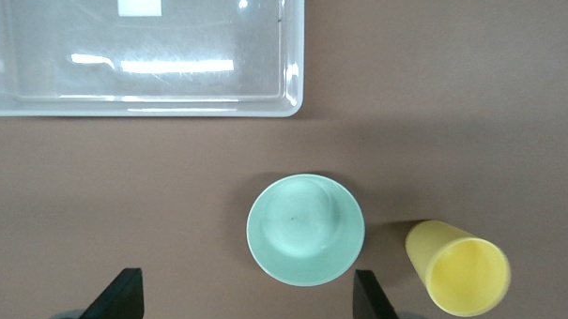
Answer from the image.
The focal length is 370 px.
Is the TCP nearer the cup located at (459, 267) or the bowl located at (305, 228)?
The bowl.
